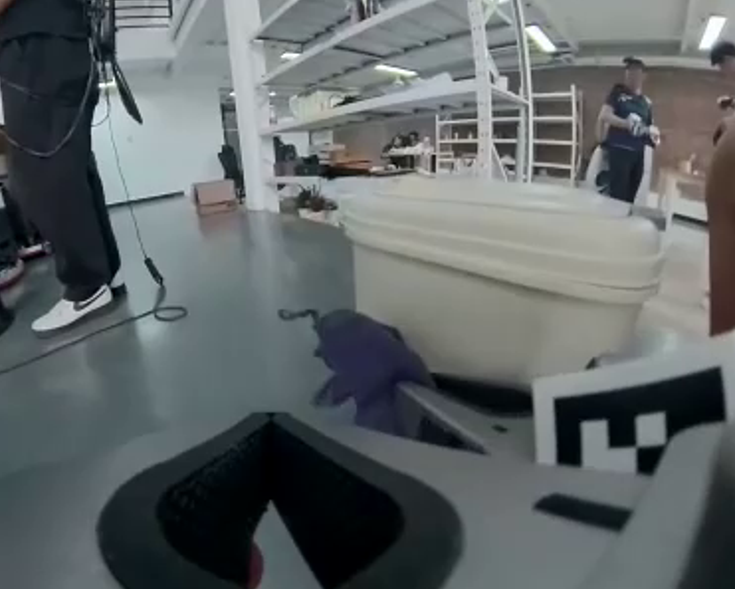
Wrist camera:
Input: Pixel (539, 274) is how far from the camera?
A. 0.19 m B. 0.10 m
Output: A
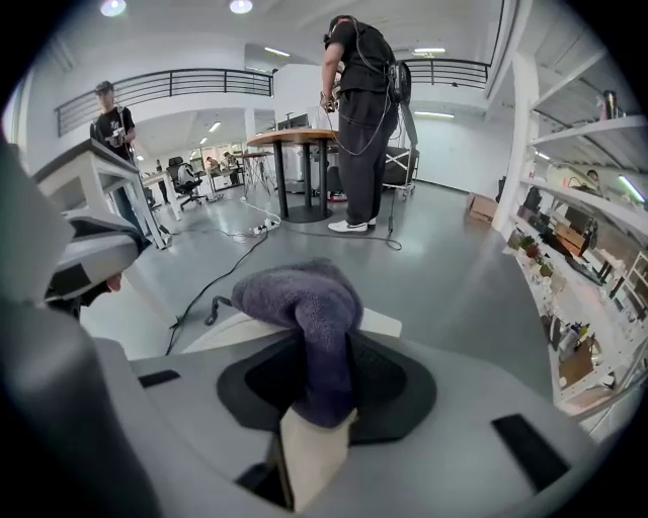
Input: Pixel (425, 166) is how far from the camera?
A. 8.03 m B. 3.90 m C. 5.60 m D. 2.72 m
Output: B
